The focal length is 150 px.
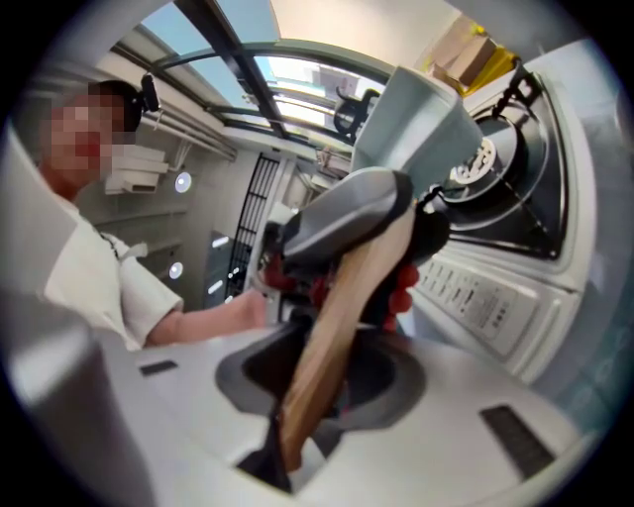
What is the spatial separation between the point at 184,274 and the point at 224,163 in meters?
4.846

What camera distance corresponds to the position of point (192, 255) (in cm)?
488.5

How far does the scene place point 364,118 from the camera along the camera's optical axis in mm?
587

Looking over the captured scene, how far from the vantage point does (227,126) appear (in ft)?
9.305

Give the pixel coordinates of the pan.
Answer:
[416, 120]

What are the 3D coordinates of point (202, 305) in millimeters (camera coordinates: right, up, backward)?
(-5393, -2457, -5536)

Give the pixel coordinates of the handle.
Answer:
(347, 308)

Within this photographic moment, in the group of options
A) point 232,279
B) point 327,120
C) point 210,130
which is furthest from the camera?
point 232,279

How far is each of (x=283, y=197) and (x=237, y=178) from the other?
5.600ft

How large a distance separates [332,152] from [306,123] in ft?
2.267

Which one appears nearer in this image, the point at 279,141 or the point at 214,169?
the point at 279,141

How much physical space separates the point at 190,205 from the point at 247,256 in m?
2.960

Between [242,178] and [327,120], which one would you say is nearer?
[327,120]

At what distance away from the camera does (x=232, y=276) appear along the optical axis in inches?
211.16

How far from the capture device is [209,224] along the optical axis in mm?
4602

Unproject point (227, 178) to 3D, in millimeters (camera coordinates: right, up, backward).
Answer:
(-3117, 2416, -4203)

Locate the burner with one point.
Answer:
(520, 189)

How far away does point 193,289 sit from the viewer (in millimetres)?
5287

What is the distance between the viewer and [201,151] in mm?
3536

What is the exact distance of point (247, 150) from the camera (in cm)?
398.0
